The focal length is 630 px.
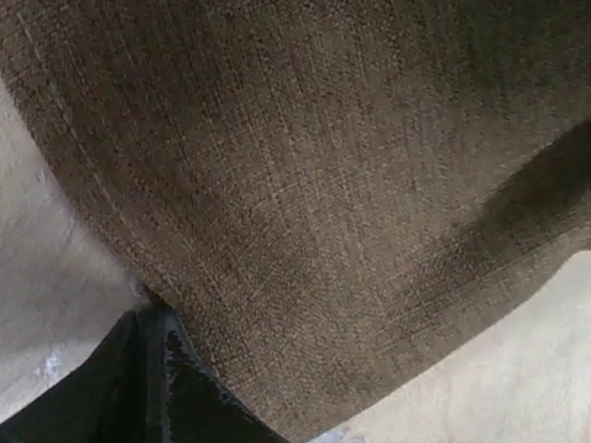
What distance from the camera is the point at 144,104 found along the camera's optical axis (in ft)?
0.405

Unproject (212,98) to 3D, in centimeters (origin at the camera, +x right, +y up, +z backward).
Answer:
(-1.7, 2.6, -13.0)

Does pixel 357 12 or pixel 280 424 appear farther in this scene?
pixel 280 424

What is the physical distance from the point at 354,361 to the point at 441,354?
29 mm

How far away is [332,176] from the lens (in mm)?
151

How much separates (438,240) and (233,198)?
6.2cm

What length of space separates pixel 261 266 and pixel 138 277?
0.098ft

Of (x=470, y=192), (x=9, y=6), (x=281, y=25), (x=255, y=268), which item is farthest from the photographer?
(x=470, y=192)

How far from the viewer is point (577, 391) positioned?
248mm

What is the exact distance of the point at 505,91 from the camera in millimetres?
164

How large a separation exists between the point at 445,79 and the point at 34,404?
0.380 ft

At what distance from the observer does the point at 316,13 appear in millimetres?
133

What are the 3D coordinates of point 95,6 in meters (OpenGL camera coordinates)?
(-0.037, 0.040, -0.112)

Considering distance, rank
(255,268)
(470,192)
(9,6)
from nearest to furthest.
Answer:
(9,6)
(255,268)
(470,192)

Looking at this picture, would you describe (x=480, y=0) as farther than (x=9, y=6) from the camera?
Yes

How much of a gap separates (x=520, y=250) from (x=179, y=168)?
4.00 inches

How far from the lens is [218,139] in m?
0.134

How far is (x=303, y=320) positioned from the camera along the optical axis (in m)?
0.165

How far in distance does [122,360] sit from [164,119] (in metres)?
0.050

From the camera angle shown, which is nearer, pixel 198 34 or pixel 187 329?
pixel 198 34

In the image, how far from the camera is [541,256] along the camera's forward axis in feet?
0.623

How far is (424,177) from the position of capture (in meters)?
0.165

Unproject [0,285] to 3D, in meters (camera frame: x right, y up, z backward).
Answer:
(-0.063, -0.014, -0.126)
